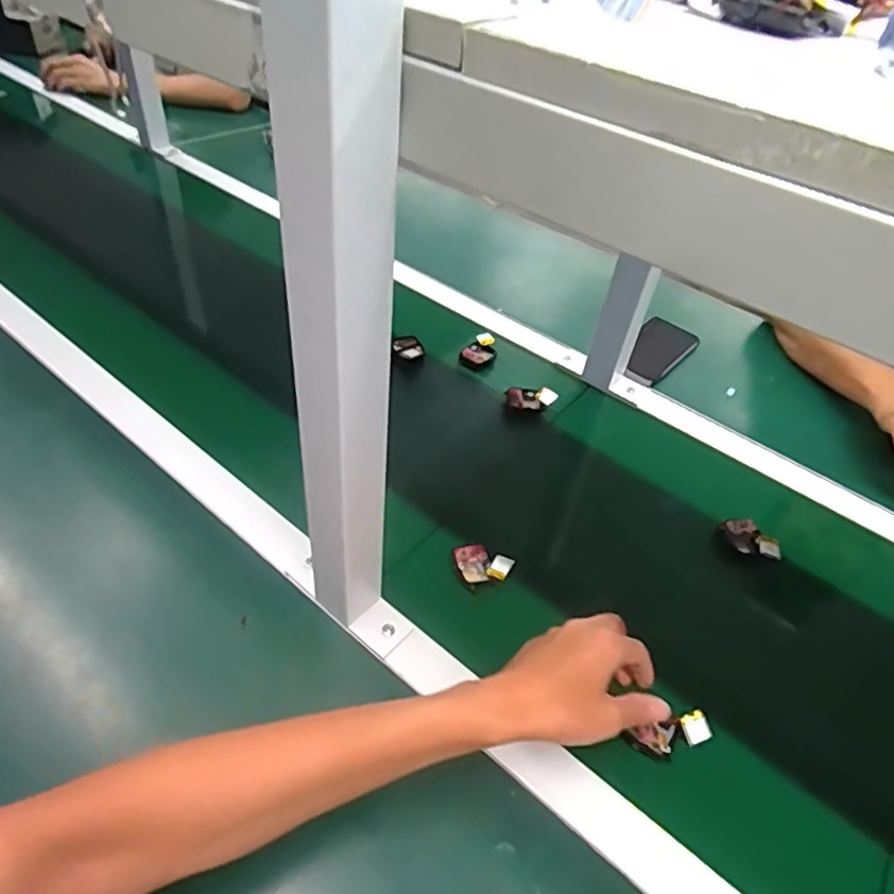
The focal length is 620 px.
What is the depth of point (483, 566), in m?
0.555
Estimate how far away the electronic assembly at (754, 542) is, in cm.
61.0
